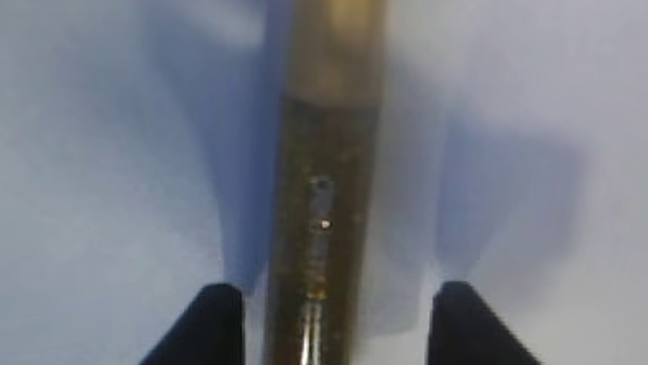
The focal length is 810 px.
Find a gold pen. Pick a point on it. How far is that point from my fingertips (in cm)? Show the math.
Where the fingertips would meet: pixel (339, 341), depth: about 12.0 cm
Gold pen: pixel (331, 96), depth: about 10.5 cm
Ahead = object depth - fingertip depth = 10.5 - 12.0 = -1.5 cm
Right of the fingertips: about -0.1 cm
Down from the fingertips: about -3.6 cm
Total distance = sqrt(ahead^2 + right^2 + down^2) = sqrt((-1.5)^2 + (-0.1)^2 + (-3.6)^2) = 3.9 cm
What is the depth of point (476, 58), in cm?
11.6
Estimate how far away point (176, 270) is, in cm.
12.8
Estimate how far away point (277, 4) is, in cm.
11.2
